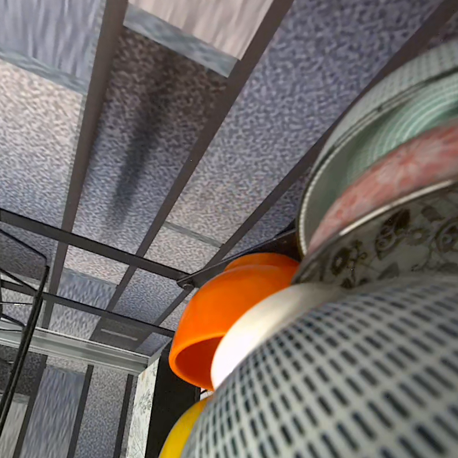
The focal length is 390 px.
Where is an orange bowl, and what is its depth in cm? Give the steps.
Pixel: (257, 275)
Edge pixels: (178, 375), (269, 253)
Size in pixels = √((269 − 178)² + (375 − 253)²) = 152 px
Actual size ≈ 8.7 cm
Distance = focal length × actual size / size in pixels = 390 × 8.7 / 152 = 22.3 cm
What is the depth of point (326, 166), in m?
0.123
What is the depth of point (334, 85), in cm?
27.2
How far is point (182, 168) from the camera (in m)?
0.360
